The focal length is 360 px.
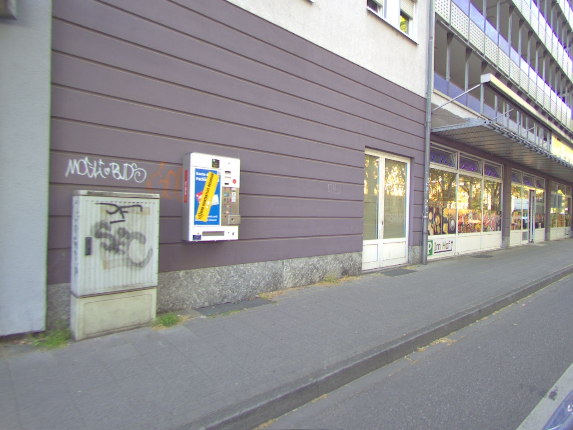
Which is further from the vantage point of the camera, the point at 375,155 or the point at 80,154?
the point at 375,155

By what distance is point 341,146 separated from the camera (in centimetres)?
638

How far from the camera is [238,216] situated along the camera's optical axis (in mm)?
4632

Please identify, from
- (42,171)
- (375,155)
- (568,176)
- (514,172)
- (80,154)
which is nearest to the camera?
(42,171)

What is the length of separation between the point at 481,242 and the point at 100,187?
36.7ft

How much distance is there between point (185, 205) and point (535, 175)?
55.8ft

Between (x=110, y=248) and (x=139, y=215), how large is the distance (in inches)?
16.7

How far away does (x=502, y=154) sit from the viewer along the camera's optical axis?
12.0m

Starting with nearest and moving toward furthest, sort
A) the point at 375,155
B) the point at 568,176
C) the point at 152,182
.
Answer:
the point at 152,182, the point at 375,155, the point at 568,176

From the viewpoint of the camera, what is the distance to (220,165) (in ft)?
14.5

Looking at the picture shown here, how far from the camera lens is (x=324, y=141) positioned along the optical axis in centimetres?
611

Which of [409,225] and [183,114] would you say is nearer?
[183,114]

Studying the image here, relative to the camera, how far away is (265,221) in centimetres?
530

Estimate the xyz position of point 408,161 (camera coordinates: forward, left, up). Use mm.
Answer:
(8147, -2854, 1190)

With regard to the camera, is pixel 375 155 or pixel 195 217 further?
pixel 375 155

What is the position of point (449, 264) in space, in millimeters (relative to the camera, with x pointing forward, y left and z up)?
(8344, -3896, -1137)

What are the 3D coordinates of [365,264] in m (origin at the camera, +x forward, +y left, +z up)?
(7.15, -1.61, -0.97)

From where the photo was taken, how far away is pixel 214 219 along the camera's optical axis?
4.44 metres

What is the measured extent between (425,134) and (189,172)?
20.6 feet

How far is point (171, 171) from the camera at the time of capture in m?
4.35

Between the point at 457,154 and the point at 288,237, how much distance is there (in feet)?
23.2

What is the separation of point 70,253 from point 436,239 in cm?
824

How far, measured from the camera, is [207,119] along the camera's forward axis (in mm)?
4646
